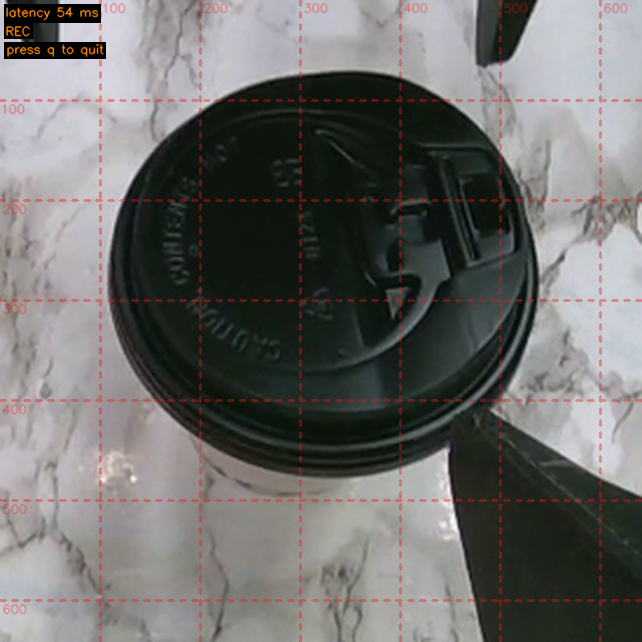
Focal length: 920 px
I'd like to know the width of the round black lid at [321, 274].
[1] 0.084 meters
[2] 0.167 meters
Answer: 1
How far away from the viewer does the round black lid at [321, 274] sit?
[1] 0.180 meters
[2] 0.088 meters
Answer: 1
